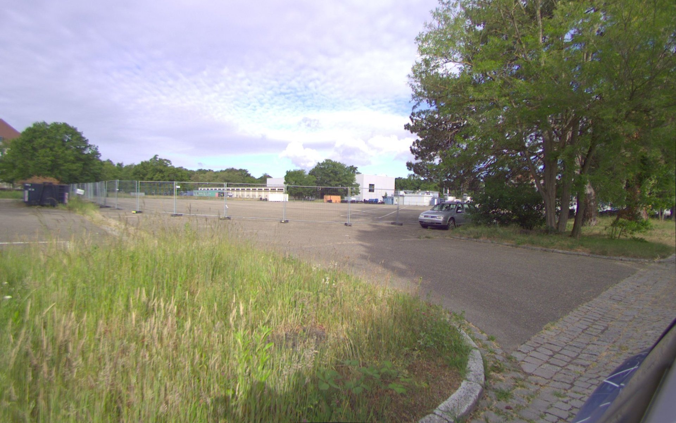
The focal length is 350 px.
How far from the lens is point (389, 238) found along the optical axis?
43.8ft

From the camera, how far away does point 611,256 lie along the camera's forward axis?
34.8ft

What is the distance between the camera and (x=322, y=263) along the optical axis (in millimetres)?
7925

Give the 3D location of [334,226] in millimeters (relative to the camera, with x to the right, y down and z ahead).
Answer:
(65, 904, 17273)

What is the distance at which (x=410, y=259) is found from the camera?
857cm

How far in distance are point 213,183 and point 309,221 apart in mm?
5815

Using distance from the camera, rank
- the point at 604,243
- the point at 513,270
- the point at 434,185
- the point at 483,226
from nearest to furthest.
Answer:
the point at 513,270, the point at 604,243, the point at 483,226, the point at 434,185

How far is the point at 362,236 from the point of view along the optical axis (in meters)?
13.4

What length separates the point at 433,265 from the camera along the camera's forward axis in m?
7.89

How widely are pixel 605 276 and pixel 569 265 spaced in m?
1.08

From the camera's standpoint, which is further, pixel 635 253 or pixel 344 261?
pixel 635 253

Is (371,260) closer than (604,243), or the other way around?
(371,260)

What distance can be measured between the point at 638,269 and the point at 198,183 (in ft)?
63.3

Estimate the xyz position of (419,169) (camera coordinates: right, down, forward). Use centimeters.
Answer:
(568, -242, 2319)

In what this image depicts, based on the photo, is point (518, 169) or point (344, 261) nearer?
point (344, 261)

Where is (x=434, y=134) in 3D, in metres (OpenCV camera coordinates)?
(6.56, -4.52, 22.56)

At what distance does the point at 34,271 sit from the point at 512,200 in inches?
623

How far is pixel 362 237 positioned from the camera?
13147mm

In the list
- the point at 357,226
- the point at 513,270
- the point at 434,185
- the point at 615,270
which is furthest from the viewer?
the point at 434,185

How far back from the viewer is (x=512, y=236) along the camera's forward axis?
13209mm

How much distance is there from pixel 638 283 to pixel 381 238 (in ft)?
24.9

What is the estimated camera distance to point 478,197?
16056mm

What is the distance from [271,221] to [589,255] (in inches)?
557
